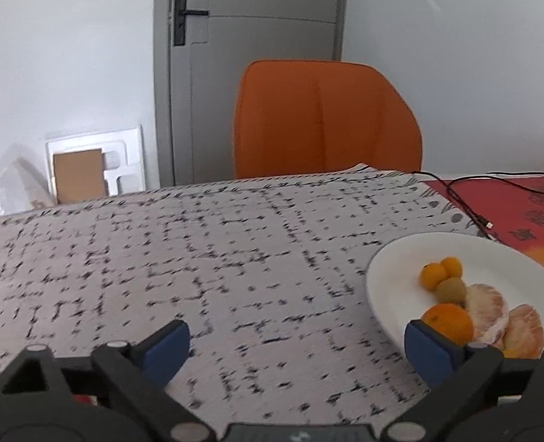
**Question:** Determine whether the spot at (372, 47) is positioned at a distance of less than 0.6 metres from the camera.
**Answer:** Nope.

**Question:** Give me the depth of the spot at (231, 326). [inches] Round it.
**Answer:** ~11 inches.

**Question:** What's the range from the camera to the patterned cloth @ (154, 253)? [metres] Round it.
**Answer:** ~0.36 metres.

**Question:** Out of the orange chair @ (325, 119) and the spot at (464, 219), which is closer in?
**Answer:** The spot at (464, 219).

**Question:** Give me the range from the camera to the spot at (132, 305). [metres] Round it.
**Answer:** ~0.29 metres.

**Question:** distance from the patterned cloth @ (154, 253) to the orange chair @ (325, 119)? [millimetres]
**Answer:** ~587 millimetres.

